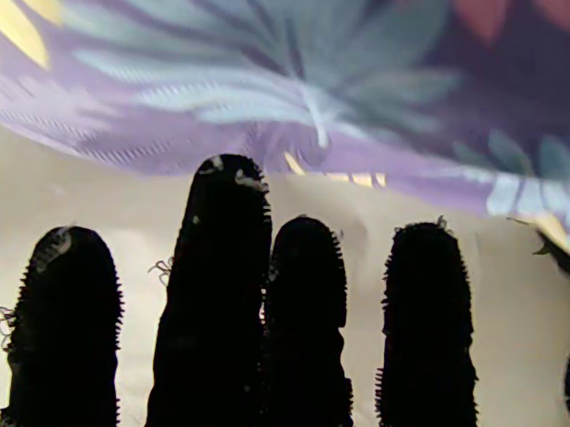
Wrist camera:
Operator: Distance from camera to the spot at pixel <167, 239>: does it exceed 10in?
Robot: yes
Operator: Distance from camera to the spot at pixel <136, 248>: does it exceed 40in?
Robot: no
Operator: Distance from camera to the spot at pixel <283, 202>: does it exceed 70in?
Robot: no
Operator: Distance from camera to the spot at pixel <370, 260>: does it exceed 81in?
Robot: no
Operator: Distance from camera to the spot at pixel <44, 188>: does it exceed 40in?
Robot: no
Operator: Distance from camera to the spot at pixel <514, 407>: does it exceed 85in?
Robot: no
